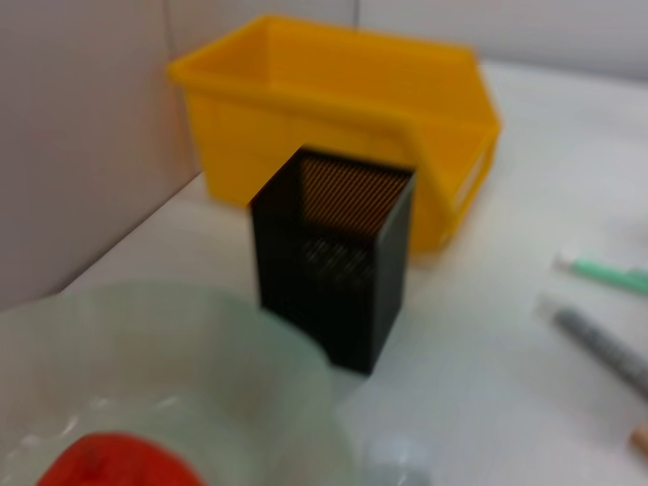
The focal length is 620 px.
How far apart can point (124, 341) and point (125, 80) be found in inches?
7.70

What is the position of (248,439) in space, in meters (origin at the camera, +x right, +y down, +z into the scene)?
(-0.036, 0.101, 0.322)

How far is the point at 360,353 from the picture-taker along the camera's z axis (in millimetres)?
353

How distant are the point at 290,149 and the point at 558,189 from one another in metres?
0.244

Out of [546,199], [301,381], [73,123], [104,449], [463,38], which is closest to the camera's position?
[104,449]

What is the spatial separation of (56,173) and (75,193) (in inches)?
0.93

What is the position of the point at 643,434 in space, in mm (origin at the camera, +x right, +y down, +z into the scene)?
(169, 98, 322)

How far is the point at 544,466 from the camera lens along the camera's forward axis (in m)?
0.319

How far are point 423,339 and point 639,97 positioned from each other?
18.27 inches

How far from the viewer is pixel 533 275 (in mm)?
440

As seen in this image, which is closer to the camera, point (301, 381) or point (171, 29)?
point (301, 381)

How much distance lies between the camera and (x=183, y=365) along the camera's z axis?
13.58 inches

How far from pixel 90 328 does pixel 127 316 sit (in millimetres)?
20

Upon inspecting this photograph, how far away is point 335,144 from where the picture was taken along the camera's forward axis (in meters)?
0.417

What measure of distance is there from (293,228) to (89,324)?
0.124 metres

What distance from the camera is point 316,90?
543 millimetres

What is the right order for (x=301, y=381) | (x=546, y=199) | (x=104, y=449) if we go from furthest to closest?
(x=546, y=199) → (x=301, y=381) → (x=104, y=449)

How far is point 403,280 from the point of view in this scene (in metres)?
0.392

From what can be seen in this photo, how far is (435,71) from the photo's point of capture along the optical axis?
1.593 ft

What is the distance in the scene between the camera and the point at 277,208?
1.150ft

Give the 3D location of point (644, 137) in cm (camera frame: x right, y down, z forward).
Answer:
(31.9, -10.6, 60.8)

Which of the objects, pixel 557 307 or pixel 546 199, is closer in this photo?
pixel 557 307

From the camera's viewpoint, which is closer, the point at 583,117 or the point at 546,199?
the point at 546,199
